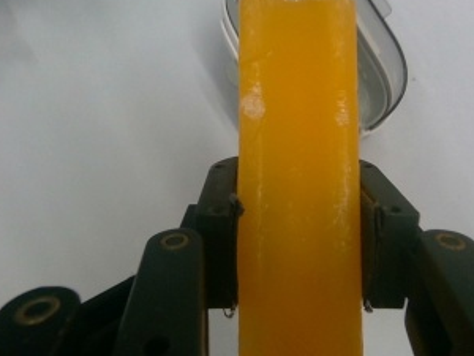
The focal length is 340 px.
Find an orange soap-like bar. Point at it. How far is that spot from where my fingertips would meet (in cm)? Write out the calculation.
Where the fingertips would meet: at (288, 192), depth ≈ 11.2 cm
Orange soap-like bar: at (297, 179), depth ≈ 8.3 cm
Forward = object depth − fingertip depth = 8.3 − 11.2 = -2.9 cm
Right of the fingertips ≈ 0.0 cm
Down from the fingertips ≈ -0.5 cm
Straight-line distance = √(forward² + right² + down²) = √((-2.9)² + 0.0² + (-0.5)²) = 2.9 cm
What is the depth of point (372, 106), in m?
0.208
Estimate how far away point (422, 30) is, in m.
0.265
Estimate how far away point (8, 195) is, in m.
0.224
